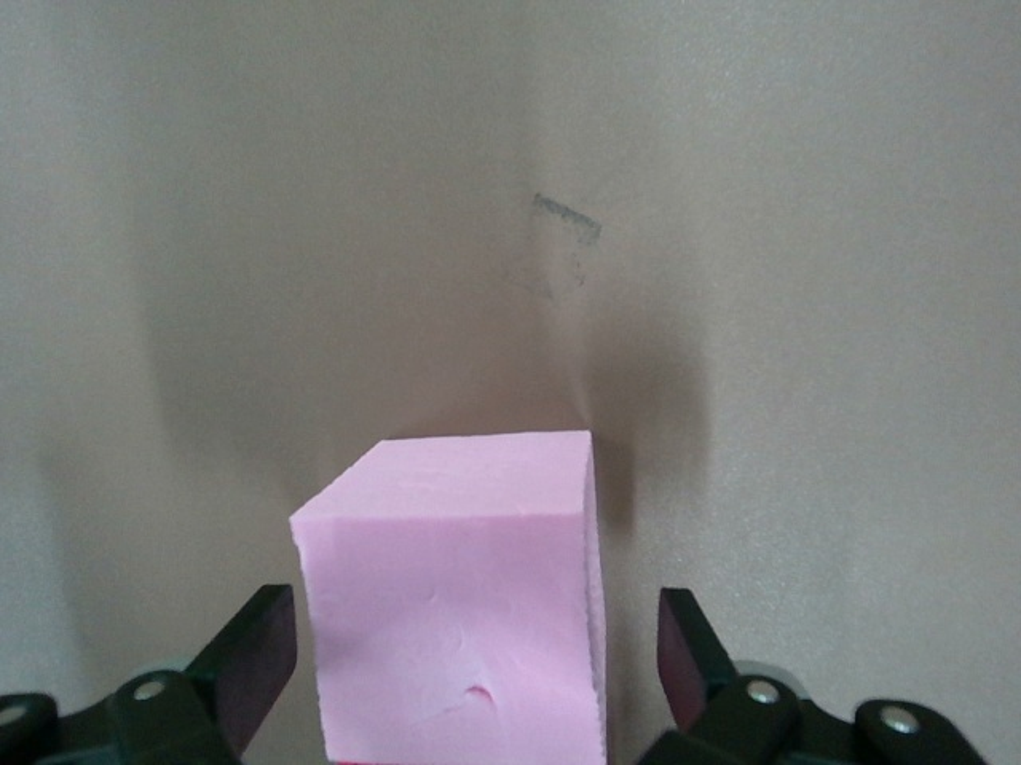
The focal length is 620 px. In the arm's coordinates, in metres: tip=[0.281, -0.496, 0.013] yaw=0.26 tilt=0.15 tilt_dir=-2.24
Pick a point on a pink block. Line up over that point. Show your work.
Pink block: at (457, 560)
Going straight down, the gripper lands at: (476, 622)
Gap right in the picture ~ 0.004 m
Gap up in the picture ~ 0.036 m
Picture right, in the arm's axes = (cos(yaw), sin(yaw)) = (cos(0.26), sin(0.26)) = (0.966, 0.257)
Picture up, in the arm's axes = (-sin(yaw), cos(yaw)) = (-0.257, 0.966)
Move = gap right * picture right + gap up * picture up = 0.004 * (0.966, 0.257) + 0.036 * (-0.257, 0.966) = (-0.005, 0.036) m
Goal = tip + move = (0.281, -0.496) + (-0.005, 0.036) = (0.276, -0.460) m
Length of the move = sqrt((-0.005)**2 + 0.036**2) = 0.036 m
Already lined up (within 0.02 m)? 0.036 >= 0.02, so no
